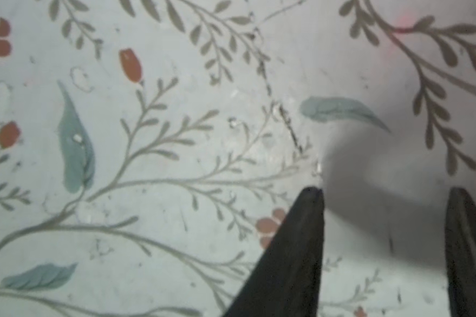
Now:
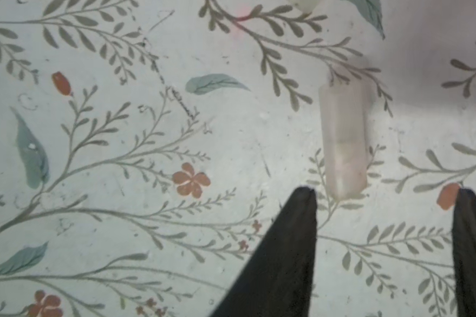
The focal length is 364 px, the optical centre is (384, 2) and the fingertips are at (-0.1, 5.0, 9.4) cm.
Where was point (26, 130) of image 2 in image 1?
[73, 115]
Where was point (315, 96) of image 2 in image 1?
out of view
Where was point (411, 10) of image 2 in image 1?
out of view
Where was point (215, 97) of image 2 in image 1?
[338, 130]
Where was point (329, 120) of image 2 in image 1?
out of view
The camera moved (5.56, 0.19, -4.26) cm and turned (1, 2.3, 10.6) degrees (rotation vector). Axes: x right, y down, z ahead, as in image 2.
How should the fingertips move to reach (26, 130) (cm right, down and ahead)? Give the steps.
Match in image 1: (73, 115)
Lens distortion: small
With the camera's turn undone = (73, 115) rotated by (-1, -2.3, -10.6) degrees = (73, 185)
Disparity in y = 185 - 130 = 55 px
Pixels from centre = 185 - 2 = 183 px
Depth = (focal length * move down - pixels from centre * move ahead) / disparity = (364 * 0.19 - 183 * (-4.26)) / 55 = (69.16 - (-779.58)) / 55 = 848.74 / 55 = 15.4 cm
Right of the camera ~ -15.2 cm
Down from the camera ~ 5.1 cm
From the fingertips = (right, down, depth) - fingertips = (-15.2, 5.1, 15.4) - (-0.1, 5.0, 9.4) = (-15.1, 0.1, 6.0) cm
Is that point where the fingertips would close? no
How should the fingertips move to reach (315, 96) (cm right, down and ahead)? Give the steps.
Match in image 1: out of view, so can't triangulate
Depth by eye ~ 13.8 cm
Right of the camera ~ -2.6 cm
Down from the camera ~ 3.4 cm
From the fingertips = (right, down, depth) - fingertips = (-2.6, 3.4, 13.8) - (-0.1, 5.0, 9.4) = (-2.5, -1.6, 4.4) cm
Is that point where the fingertips would close? no
